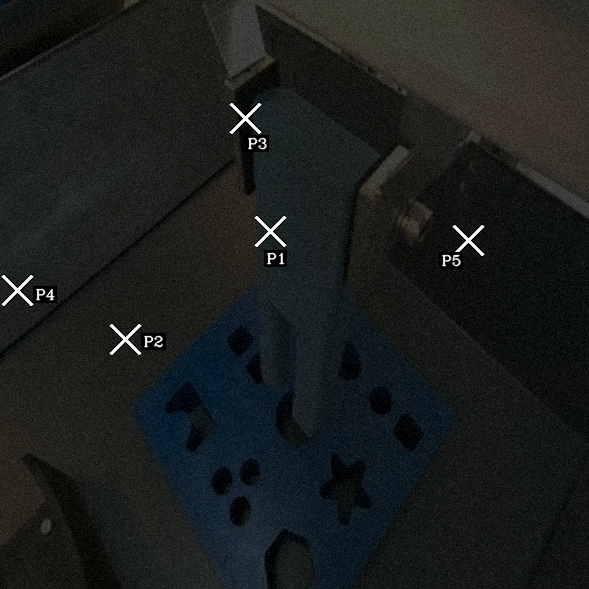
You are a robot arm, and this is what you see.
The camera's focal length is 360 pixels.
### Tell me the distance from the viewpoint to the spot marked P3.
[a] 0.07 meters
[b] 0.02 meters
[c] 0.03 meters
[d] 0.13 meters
d

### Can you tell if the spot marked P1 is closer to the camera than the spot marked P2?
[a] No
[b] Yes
b

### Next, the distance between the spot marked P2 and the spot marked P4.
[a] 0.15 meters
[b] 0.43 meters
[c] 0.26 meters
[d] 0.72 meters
a

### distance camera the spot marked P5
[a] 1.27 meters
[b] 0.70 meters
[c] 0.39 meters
c

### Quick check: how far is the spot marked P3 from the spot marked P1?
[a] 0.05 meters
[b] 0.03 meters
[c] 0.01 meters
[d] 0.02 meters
b

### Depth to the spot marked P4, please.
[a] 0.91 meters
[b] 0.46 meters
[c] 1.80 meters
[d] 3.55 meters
b

